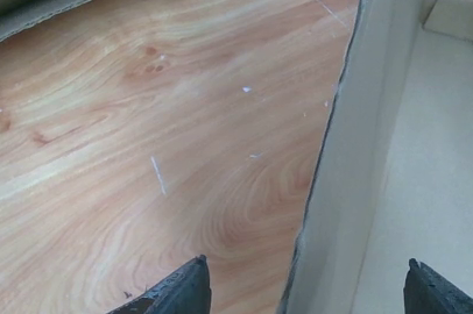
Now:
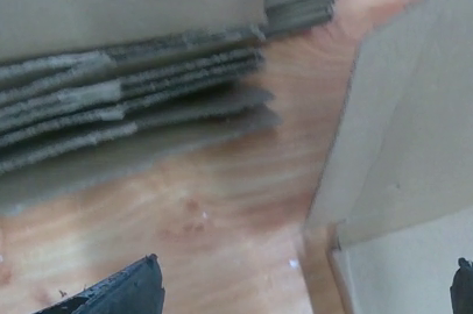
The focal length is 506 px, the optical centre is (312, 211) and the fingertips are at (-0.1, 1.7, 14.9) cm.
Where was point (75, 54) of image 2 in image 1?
out of view
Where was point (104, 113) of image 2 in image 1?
out of view
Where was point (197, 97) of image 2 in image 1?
out of view
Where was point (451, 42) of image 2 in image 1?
out of view
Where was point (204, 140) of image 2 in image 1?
out of view
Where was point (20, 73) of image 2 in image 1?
out of view
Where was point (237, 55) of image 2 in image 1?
out of view
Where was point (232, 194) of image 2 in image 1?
[184, 37]
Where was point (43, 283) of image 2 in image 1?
[38, 127]
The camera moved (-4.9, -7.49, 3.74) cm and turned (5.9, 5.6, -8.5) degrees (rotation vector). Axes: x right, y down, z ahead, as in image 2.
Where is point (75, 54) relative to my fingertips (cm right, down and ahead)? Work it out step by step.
Match in image 1: out of view, so can't triangulate
Estimated depth ~ 18.4 cm
Right of the camera = (x - centre x) * depth / focal length = (75 - 312) * 18.4 / 506 = -8.6 cm
Down from the camera = (y - centre y) * depth / focal length = (54 - 211) * 18.4 / 506 = -5.7 cm
From the fingertips = (right, down, depth) - fingertips = (-8.6, -5.7, 18.4) - (-0.1, 1.7, 14.9) = (-8.5, -7.4, 3.5) cm
Between the fingers? no
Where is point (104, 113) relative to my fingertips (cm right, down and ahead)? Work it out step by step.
Match in image 1: out of view, so can't triangulate
Estimated depth ~ 18.0 cm
Right of the camera = (x - centre x) * depth / focal length = (104 - 312) * 18.0 / 506 = -7.4 cm
Down from the camera = (y - centre y) * depth / focal length = (113 - 211) * 18.0 / 506 = -3.5 cm
From the fingertips = (right, down, depth) - fingertips = (-7.4, -3.5, 18.0) - (-0.1, 1.7, 14.9) = (-7.3, -5.2, 3.1) cm
Between the fingers? no
